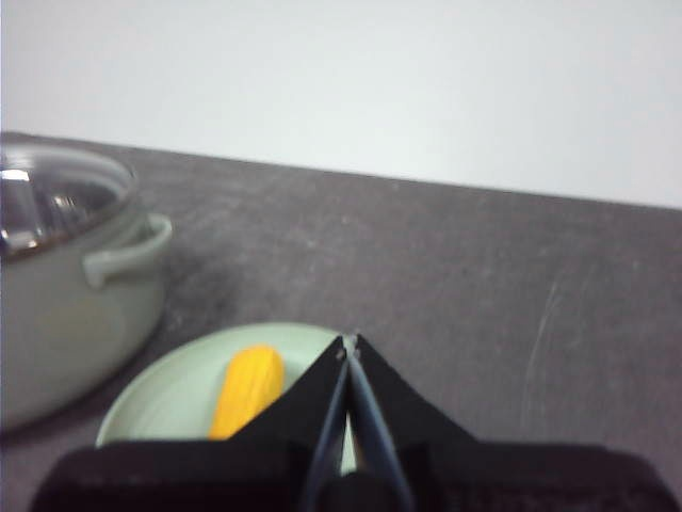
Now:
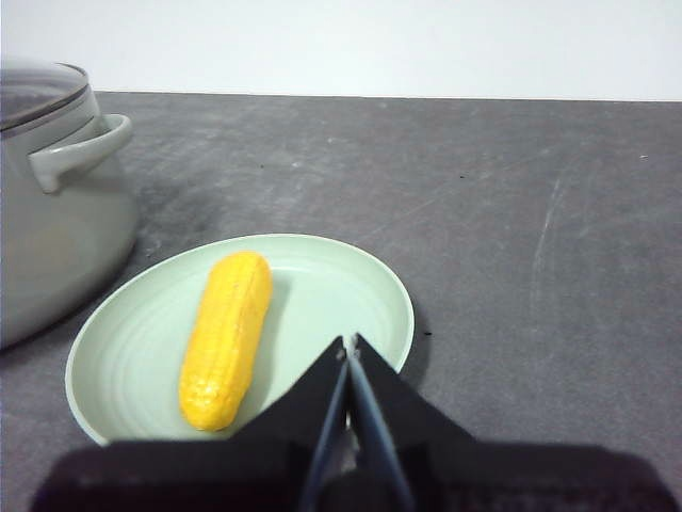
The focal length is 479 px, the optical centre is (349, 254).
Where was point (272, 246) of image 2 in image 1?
[285, 337]
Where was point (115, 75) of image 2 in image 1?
[147, 134]
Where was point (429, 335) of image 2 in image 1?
hidden
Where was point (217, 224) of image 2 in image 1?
[235, 303]
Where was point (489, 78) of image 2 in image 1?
[496, 170]
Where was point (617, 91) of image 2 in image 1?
[615, 192]
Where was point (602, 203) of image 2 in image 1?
[594, 313]
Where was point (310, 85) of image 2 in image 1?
[329, 161]
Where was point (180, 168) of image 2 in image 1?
[203, 238]
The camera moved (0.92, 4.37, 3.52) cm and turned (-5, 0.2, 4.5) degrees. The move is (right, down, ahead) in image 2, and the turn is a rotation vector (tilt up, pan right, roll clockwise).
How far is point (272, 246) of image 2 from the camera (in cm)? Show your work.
Same point in image 1: (285, 337)
Lens distortion: small
Corrected for the turn = (285, 337) rotated by (5, -0.2, -4.5) degrees = (289, 299)
Shift in y = 299 - 246 = 53 px
Pixels from centre = 299 - 254 = 45 px
Depth = (focal length * move down - pixels from centre * move ahead) / shift = (479 * 4.37 - 45 * 3.52) / 53 = (2093.23 - 158.4) / 53 = 1934.83 / 53 = 36.5 cm
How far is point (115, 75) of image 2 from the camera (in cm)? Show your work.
Same point in image 1: (147, 134)
Lens distortion: small
Corrected for the turn = (147, 134) rotated by (5, -0.2, -4.5) degrees = (129, 105)
Shift in y = 105 - 75 = 30 px
Pixels from centre = 105 - 254 = -149 px
Depth = (focal length * move down - pixels from centre * move ahead) / shift = (479 * 4.37 - (-149) * 3.52) / 30 = (2093.23 - (-524.48)) / 30 = 2617.71 / 30 = 87.3 cm
